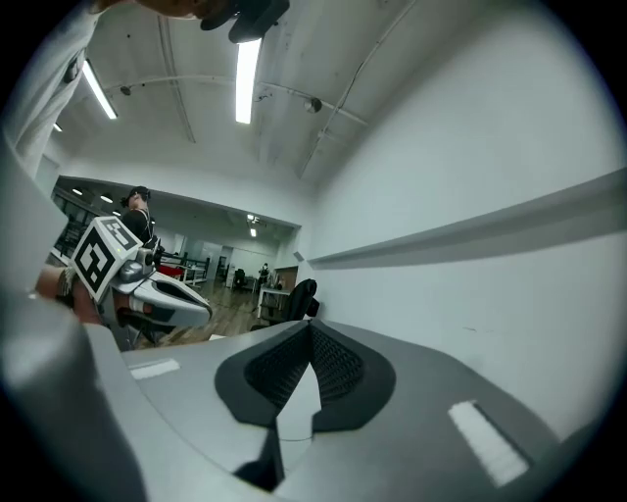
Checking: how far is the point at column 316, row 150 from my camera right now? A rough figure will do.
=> 2.2m
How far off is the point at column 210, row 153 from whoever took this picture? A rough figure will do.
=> 2.3m
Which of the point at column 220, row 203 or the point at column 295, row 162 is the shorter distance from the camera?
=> the point at column 220, row 203
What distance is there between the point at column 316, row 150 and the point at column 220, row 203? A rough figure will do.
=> 1.9m
